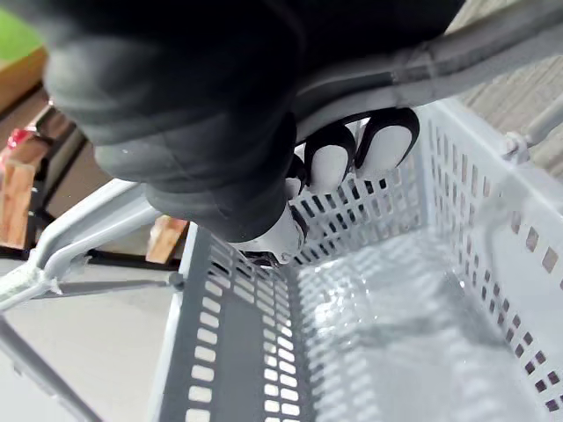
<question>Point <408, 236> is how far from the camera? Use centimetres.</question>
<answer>roughly 35.1 centimetres</answer>
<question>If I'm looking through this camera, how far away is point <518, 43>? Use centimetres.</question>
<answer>roughly 7.2 centimetres</answer>
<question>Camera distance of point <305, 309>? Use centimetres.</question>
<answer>roughly 36.7 centimetres</answer>
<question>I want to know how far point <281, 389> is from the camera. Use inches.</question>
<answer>roughly 11.7 inches</answer>
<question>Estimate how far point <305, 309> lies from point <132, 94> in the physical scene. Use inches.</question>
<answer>roughly 14.1 inches</answer>
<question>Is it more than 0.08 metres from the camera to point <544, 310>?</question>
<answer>yes</answer>
